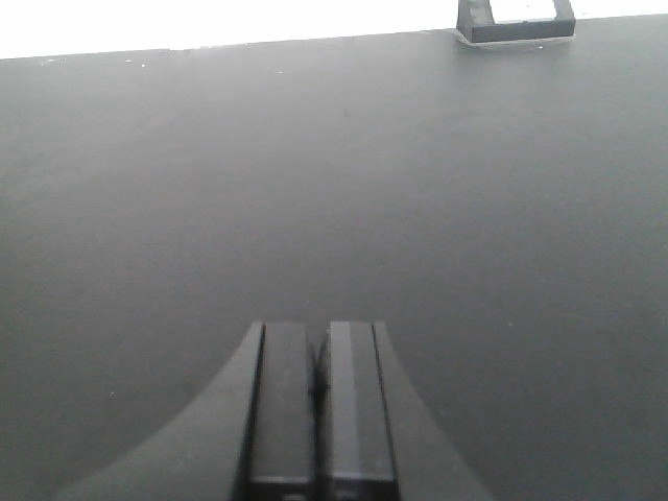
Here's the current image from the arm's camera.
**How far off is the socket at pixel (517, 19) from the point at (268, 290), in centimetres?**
62.3 cm

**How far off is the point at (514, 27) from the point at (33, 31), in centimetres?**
78.4 cm

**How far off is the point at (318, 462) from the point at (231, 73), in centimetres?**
70.4 cm

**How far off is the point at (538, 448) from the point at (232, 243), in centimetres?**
23.8 cm

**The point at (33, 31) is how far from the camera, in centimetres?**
88.9 cm

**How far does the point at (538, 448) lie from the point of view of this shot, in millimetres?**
233 mm

